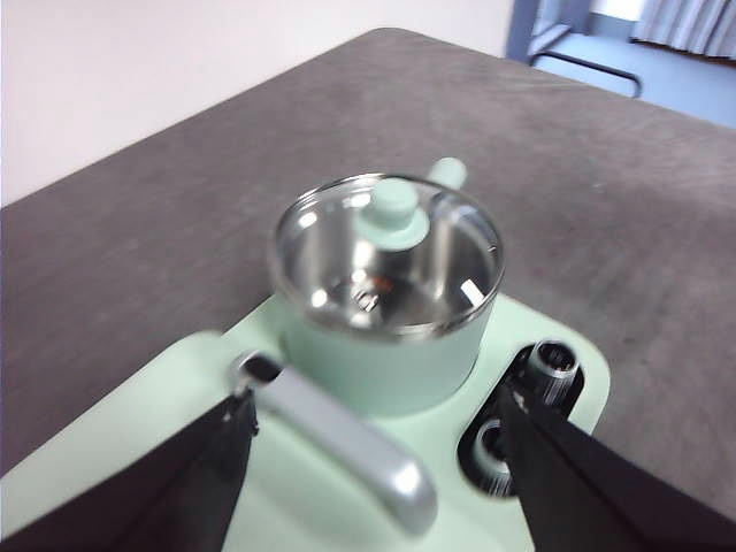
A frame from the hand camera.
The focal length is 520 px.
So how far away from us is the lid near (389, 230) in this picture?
34.1 cm

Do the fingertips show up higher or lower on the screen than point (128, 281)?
lower

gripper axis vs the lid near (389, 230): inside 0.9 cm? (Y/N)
N

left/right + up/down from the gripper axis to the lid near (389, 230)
0.7 cm right, 2.0 cm down

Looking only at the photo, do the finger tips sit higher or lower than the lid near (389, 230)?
lower

